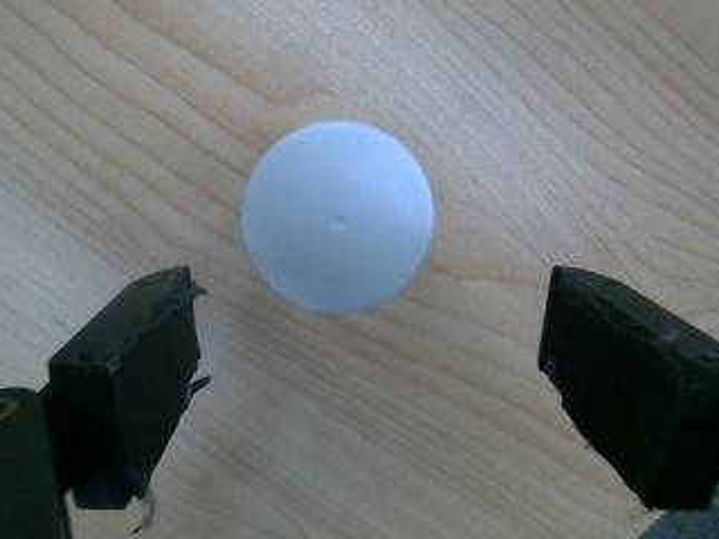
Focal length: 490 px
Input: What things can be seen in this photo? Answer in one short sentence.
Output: There is a round white object on a light wooden surface, with two black gripper fingers at the sides.
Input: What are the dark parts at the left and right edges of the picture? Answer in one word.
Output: Gripper
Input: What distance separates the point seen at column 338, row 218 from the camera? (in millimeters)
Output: 101 mm
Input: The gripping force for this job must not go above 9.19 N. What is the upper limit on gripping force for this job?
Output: 9.19 N
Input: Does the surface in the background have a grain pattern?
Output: Yes, it does.
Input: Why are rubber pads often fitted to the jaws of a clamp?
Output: They improve grip and help keep the held part from being scratched.
